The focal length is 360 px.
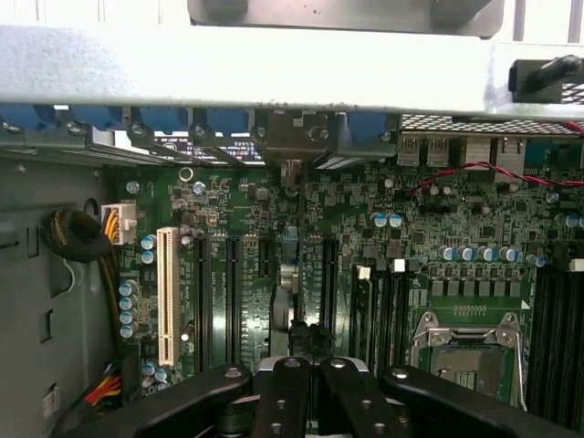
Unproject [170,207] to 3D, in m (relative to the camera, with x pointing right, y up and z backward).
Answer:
(-0.077, 0.010, -0.228)

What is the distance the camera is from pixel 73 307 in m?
0.194

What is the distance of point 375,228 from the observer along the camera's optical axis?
0.760ft

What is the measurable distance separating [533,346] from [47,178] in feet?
1.011

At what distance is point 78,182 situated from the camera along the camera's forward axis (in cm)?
19.5

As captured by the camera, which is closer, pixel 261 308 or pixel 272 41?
pixel 272 41

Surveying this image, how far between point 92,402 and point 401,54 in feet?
0.713

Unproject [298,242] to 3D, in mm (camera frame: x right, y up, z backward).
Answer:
(3, -9, -166)

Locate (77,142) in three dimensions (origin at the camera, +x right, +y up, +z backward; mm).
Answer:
(-71, 27, -118)

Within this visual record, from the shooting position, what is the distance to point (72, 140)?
0.386ft

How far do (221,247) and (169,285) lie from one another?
3.9 cm

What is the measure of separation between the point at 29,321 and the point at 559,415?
12.91 inches

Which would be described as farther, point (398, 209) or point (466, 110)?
point (398, 209)

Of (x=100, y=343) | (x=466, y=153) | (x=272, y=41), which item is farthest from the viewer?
(x=100, y=343)

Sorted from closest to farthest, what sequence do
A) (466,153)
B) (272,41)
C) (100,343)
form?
(272,41), (466,153), (100,343)

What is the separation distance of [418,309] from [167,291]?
16.2 centimetres

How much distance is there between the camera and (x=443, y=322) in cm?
23.9

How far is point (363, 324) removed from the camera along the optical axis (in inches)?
8.70

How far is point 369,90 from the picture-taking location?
3.06 inches

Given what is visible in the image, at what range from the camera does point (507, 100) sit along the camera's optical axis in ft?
0.260

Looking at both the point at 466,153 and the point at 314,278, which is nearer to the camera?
the point at 466,153

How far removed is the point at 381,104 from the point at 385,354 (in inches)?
7.90

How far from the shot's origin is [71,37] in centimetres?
7.4
